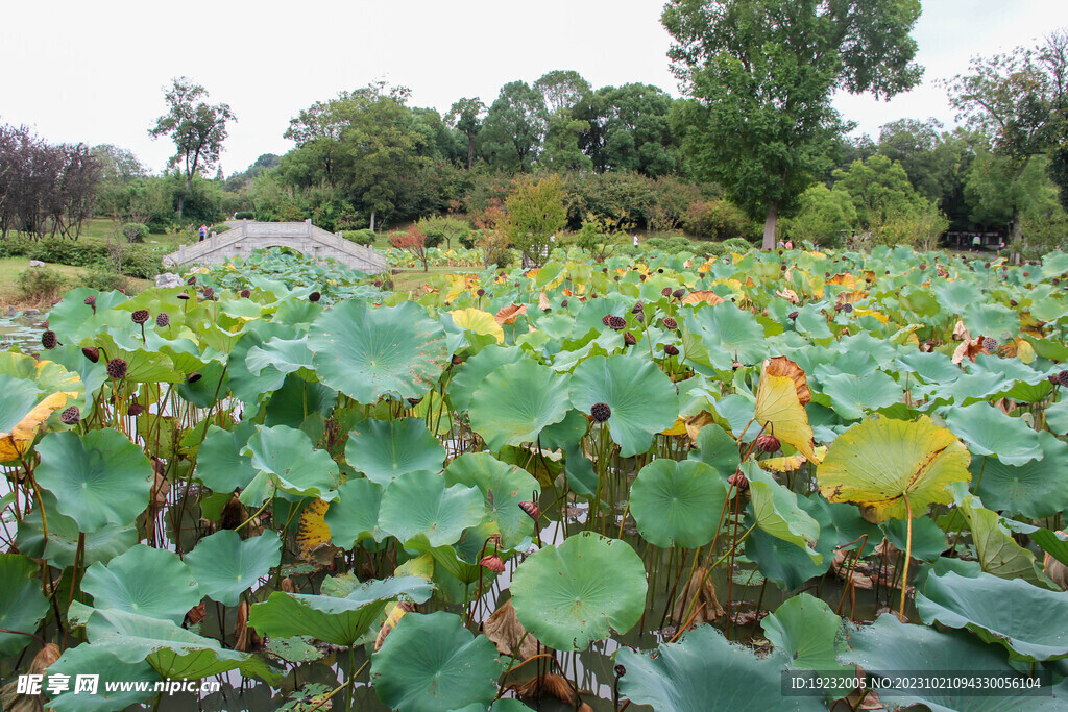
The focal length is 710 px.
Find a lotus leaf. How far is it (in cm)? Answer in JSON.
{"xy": [335, 611], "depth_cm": 180.6}
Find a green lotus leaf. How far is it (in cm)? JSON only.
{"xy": [169, 647], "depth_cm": 168.0}
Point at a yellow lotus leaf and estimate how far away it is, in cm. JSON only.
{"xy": [893, 466], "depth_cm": 226.8}
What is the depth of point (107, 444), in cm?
246.9
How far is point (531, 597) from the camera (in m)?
2.037
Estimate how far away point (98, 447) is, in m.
2.471
